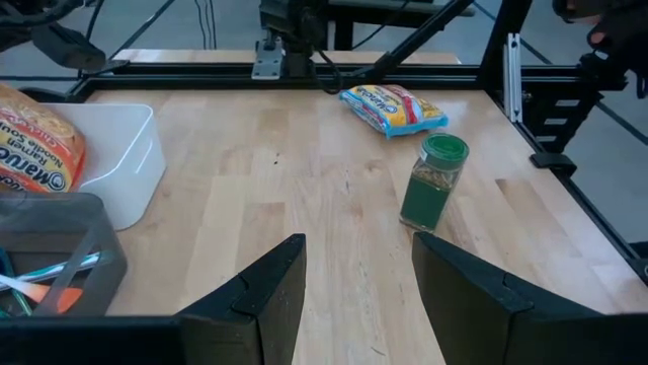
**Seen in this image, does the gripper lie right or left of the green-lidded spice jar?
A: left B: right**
A

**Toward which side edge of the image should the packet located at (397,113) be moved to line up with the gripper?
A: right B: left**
B

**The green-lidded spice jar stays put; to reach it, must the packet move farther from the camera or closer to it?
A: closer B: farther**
A

